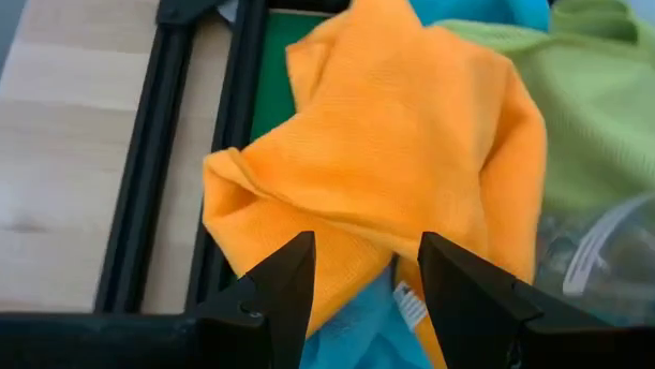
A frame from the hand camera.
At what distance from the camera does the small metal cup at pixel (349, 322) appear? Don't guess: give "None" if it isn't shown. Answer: None
